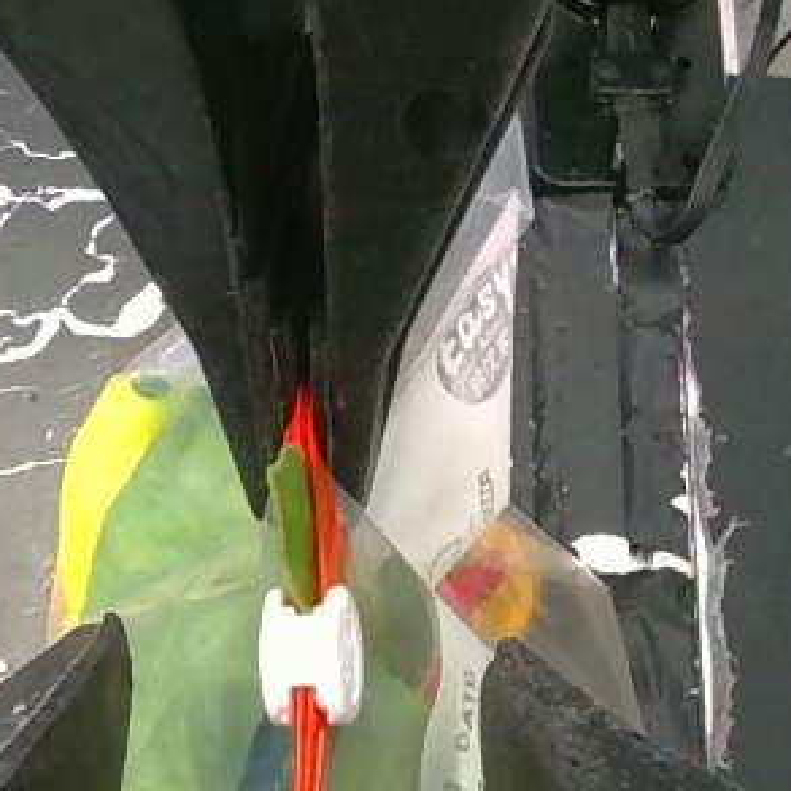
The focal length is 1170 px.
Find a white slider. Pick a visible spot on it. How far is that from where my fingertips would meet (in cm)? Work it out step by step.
Where the fingertips would meet: at (298, 669), depth ~ 14.9 cm
White slider: at (309, 654), depth ~ 13.5 cm
Ahead = object depth - fingertip depth = 13.5 - 14.9 = -1.4 cm
Right of the fingertips ~ 0.1 cm
Down from the fingertips ~ -0.3 cm
Distance = sqrt(ahead**2 + right**2 + down**2) = sqrt((-1.4)**2 + 0.1**2 + (-0.3)**2) = 1.4 cm
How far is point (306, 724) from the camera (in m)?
0.14
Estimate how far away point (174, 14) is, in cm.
9.3
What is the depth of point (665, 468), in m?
0.39
